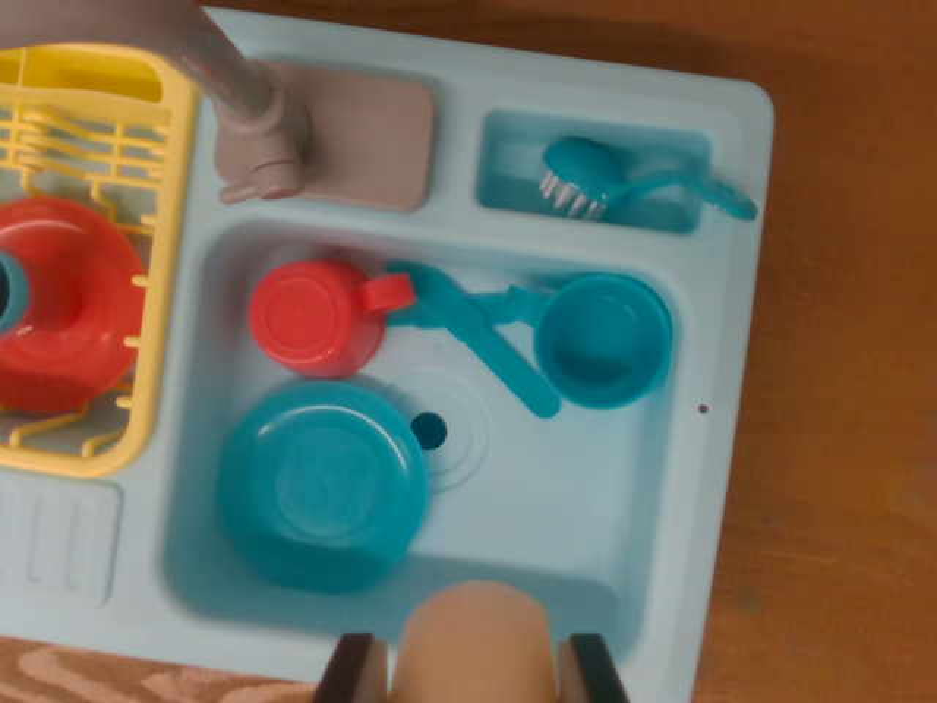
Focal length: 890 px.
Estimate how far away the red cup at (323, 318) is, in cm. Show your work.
Physical size ≈ 6.2 cm
Edges: (250, 302), (382, 331)
Apparent size = sqrt((382 - 250)^2 + (331 - 302)^2) = 135 px
Depth = focal length * physical size / apparent size = 890 * 6.2 / 135 = 40.9 cm
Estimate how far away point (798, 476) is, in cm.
46.3
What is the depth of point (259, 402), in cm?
42.8
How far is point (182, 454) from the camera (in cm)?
37.8
